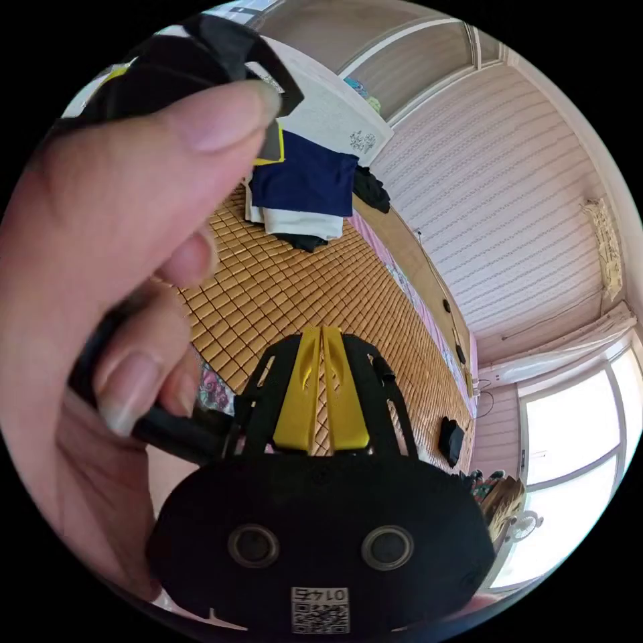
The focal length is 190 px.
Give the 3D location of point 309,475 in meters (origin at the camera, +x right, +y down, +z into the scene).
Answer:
(-0.004, 0.042, 0.043)

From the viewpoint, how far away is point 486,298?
151.4 centimetres

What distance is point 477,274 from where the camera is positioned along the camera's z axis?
1.455 meters

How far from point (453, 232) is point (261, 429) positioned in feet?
6.704

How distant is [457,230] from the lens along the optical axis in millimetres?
1345

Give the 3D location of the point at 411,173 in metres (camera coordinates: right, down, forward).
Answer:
(0.810, -1.413, 1.250)

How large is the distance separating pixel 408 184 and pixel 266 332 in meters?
1.897

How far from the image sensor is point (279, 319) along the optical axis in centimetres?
34.7

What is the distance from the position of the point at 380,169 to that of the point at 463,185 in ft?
2.581

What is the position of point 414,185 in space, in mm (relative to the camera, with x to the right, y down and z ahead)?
(842, -1315, 1311)

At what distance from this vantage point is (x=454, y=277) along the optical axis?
5.267 ft

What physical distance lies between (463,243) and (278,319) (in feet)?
6.322

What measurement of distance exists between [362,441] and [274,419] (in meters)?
0.034

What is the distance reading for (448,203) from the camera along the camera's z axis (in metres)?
1.252

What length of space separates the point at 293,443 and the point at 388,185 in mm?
2044

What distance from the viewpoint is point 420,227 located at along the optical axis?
1.515m

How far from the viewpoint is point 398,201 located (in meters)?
1.474

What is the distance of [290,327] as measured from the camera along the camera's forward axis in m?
0.352
